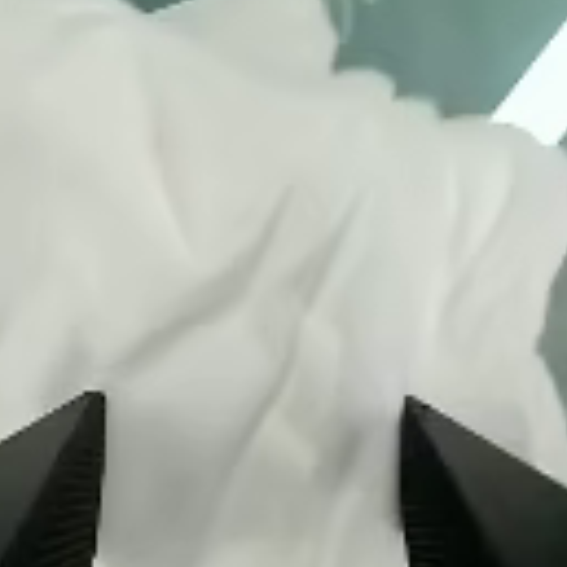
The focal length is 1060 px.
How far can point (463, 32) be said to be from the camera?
360 millimetres

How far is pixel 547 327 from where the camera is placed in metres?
0.386

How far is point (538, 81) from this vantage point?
37.7 centimetres

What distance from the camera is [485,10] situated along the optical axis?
36.4 centimetres

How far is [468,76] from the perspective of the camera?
0.363 m

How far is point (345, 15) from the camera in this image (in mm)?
338

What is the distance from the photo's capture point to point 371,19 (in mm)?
343

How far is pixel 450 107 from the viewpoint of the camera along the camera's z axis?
36.1 cm

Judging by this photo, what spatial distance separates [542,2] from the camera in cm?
37.5
